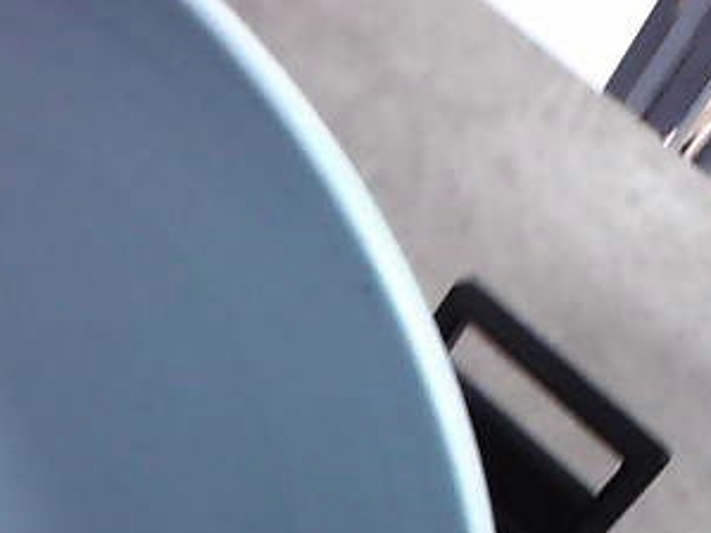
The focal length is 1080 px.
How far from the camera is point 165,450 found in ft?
0.520

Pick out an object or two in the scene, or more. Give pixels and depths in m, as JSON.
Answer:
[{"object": "blue plate", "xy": [22, 379], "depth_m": 0.166}]

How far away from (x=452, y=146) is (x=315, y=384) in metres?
0.651

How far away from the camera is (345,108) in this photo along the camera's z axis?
0.751 meters

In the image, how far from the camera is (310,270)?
13.6 cm

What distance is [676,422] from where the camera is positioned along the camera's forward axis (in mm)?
612

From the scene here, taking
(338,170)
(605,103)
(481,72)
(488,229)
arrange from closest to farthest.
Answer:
(338,170) → (488,229) → (481,72) → (605,103)

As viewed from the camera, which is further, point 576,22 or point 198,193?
point 576,22

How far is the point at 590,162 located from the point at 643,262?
13.6 centimetres

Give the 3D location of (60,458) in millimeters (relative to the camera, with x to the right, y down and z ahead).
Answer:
(-44, 29, 167)

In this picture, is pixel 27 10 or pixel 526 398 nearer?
pixel 27 10

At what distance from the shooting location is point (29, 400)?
0.548ft

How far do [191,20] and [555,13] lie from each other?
1346mm

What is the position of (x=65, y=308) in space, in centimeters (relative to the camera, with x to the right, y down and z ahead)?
(-4.1, 0.6, 16.0)

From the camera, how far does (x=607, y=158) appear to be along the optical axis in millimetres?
903

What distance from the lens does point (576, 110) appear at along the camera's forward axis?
961mm

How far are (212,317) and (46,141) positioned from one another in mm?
31

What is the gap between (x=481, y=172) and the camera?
0.768 m
